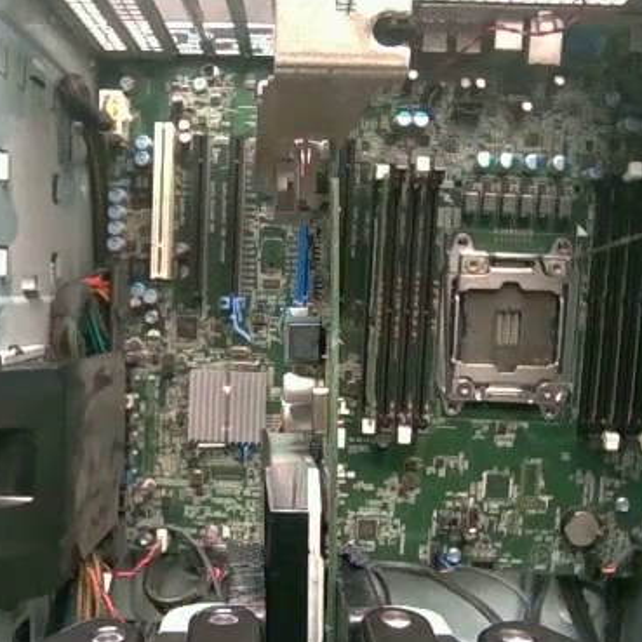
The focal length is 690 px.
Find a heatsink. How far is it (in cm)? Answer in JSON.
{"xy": [227, 406], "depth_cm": 39.4}
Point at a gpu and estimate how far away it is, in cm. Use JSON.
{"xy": [293, 595], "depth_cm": 12.4}
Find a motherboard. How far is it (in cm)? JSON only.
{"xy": [493, 484], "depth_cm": 39.7}
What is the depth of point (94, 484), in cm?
33.1
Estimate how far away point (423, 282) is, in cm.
38.5
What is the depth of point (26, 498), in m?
0.28
